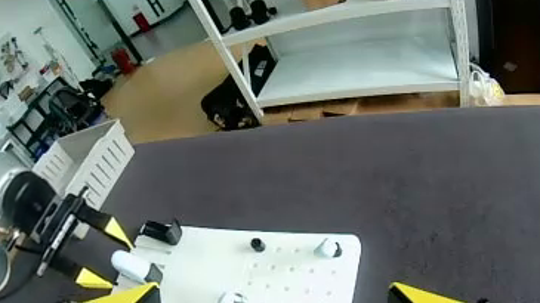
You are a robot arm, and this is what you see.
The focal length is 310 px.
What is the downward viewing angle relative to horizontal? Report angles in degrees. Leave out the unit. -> 38
